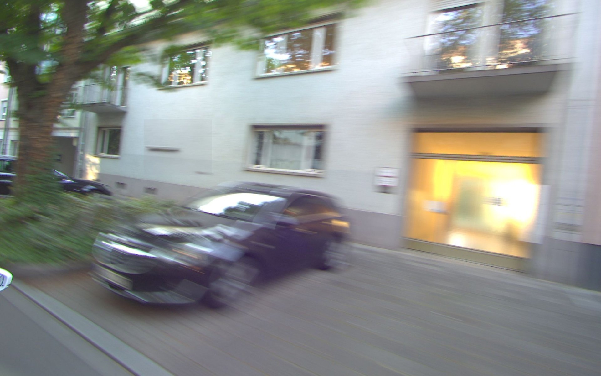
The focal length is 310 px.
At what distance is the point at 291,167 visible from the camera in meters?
10.5

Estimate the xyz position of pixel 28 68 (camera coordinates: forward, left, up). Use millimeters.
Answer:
(4871, 4315, 1933)

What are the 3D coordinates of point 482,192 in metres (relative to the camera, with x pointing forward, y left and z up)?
(7.35, -4.29, 0.08)

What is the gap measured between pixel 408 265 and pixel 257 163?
8129 mm

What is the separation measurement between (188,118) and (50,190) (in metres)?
7.91

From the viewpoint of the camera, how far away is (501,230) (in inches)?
279

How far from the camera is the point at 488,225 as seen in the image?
285 inches

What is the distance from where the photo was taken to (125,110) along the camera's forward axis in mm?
14746

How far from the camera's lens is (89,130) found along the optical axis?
16.6 m

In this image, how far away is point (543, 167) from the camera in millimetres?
6503

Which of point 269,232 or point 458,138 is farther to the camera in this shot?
point 458,138

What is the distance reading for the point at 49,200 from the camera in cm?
508

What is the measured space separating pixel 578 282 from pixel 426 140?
577cm

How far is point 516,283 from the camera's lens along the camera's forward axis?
594cm

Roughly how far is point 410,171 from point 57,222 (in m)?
7.49

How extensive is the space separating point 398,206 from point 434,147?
17.6 feet

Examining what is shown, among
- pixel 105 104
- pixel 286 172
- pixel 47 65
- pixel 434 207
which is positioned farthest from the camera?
pixel 105 104

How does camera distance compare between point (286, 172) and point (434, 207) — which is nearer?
point (434, 207)

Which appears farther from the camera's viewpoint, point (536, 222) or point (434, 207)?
point (434, 207)

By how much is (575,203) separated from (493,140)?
395 cm

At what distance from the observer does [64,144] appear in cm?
2106

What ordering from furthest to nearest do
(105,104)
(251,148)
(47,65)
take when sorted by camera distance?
(105,104) > (251,148) > (47,65)

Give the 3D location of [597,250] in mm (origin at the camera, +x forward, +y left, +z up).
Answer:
(5910, -5662, -999)
